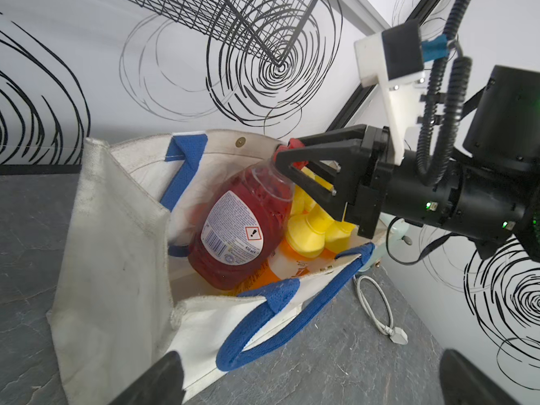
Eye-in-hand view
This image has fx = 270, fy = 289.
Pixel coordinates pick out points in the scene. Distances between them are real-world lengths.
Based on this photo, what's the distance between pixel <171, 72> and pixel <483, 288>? 81.6 centimetres
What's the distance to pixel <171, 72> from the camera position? 48.5 centimetres
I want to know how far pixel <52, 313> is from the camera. 32.6 centimetres
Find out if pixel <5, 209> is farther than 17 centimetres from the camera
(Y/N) Y
